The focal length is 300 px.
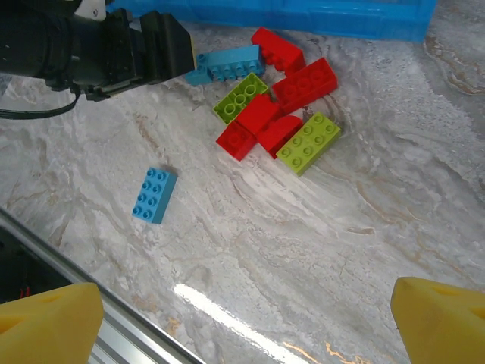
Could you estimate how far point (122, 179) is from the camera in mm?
401

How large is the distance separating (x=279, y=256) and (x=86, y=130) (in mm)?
343

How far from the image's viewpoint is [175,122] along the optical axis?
392 mm

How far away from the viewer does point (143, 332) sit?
1.128ft

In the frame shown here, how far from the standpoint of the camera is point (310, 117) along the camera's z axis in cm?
33.1

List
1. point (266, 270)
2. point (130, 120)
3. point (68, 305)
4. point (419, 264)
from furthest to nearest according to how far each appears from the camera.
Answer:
point (130, 120), point (266, 270), point (419, 264), point (68, 305)

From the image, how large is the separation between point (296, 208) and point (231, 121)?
12.1 cm

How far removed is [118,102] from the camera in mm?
434

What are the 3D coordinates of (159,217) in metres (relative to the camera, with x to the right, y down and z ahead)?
(-0.102, 0.042, 0.360)

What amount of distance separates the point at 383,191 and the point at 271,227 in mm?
119

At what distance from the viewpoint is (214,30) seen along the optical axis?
1.323ft

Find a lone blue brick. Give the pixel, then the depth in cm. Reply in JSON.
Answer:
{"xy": [155, 195], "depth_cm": 35.5}

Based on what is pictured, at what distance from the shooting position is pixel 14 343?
0.200ft

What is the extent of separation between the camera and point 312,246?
11.87 inches

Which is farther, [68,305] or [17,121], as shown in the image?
[17,121]

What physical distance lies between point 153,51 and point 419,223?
0.956 ft

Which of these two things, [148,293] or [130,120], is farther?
[130,120]

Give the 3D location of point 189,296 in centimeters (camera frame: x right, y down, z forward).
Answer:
(-6.1, 12.9, 33.4)
